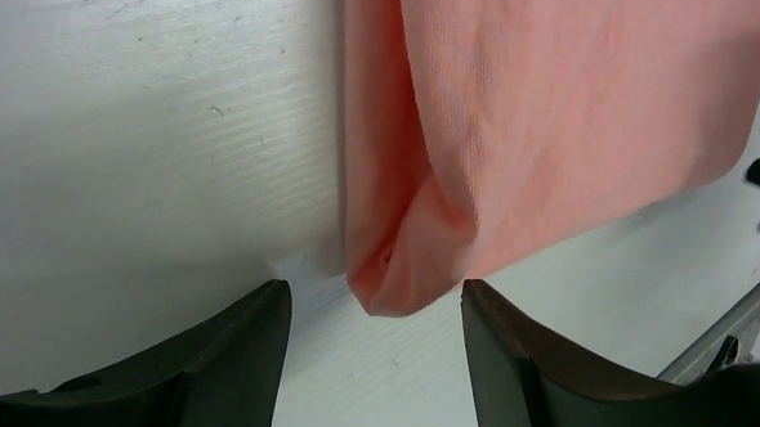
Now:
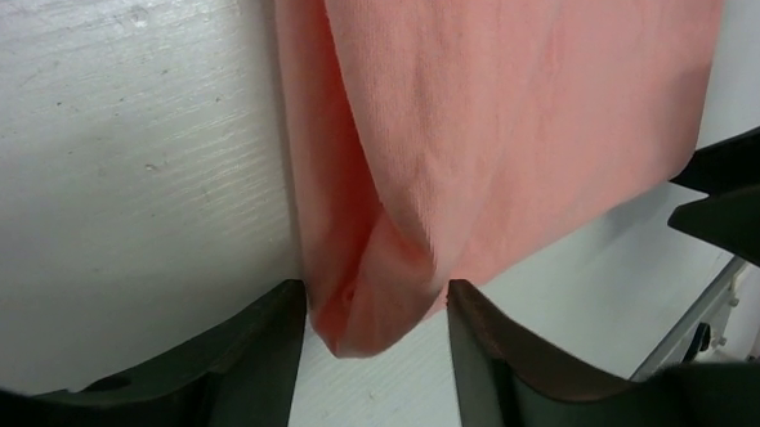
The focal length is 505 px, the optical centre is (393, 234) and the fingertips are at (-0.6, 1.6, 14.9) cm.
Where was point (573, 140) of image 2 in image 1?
[616, 128]
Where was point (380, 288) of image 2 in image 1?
[418, 251]
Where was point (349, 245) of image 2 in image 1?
[392, 207]
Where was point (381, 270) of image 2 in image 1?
[421, 233]
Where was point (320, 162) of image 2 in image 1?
[372, 122]
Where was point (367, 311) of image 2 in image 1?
[403, 273]
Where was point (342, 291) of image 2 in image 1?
[379, 253]
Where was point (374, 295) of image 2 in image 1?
[412, 257]
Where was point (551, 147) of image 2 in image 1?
[594, 131]
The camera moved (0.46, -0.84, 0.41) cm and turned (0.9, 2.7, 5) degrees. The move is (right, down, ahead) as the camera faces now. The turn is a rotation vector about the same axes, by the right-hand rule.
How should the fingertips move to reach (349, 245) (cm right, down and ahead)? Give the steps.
Match in image 1: (392, 207)
Lens distortion: small
With the camera's turn undone = (392, 207) rotated by (-0.9, -2.7, -5) degrees = (366, 216)
Parallax in y = 216 - 245 = -29 px
Pixels from centre = 216 - 234 = -18 px
Depth = (focal length × move down - pixels from centre × move ahead) / parallax = (505 × (-0.84) - (-18) × 0.41) / (-29) = (-424.2 - (-7.38)) / (-29) = -416.82 / (-29) = 14.4 cm
Right of the camera = (x - centre x) × depth / focal length = (349 - 393) × 14.4 / 505 = -1.3 cm
Down from the camera = (y - centre y) × depth / focal length = (245 - 234) × 14.4 / 505 = 0.3 cm
Offset = (right, down, depth) - fingertips = (-1.3, 0.3, 14.4) - (-0.6, 1.6, 14.9) = (-0.7, -1.3, -0.5) cm
Between the fingers? maybe
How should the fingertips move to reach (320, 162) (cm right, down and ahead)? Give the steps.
Match in image 1: (372, 122)
Lens distortion: small
With the camera's turn undone = (372, 122) rotated by (-0.9, -2.7, -5) degrees = (339, 133)
Parallax in y = 133 - 162 = -29 px
Pixels from centre = 133 - 234 = -101 px
Depth = (focal length × move down - pixels from centre × move ahead) / parallax = (505 × (-0.84) - (-101) × 0.41) / (-29) = (-424.2 - (-41.41)) / (-29) = -382.79 / (-29) = 13.2 cm
Right of the camera = (x - centre x) × depth / focal length = (320 - 393) × 13.2 / 505 = -1.9 cm
Down from the camera = (y - centre y) × depth / focal length = (162 - 234) × 13.2 / 505 = -1.9 cm
Offset = (right, down, depth) - fingertips = (-1.9, -1.9, 13.2) - (-0.6, 1.6, 14.9) = (-1.3, -3.5, -1.7) cm
Between the fingers? no
